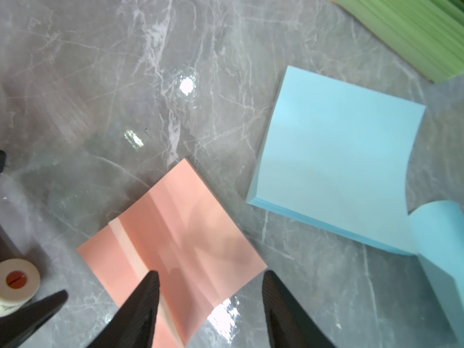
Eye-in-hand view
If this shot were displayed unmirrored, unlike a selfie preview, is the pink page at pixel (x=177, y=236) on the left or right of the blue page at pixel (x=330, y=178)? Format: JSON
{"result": "left"}
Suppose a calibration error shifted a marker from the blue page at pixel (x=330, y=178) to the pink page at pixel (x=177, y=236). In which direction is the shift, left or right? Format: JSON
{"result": "left"}
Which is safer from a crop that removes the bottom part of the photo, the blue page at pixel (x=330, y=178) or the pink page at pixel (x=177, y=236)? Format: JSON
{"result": "the blue page"}
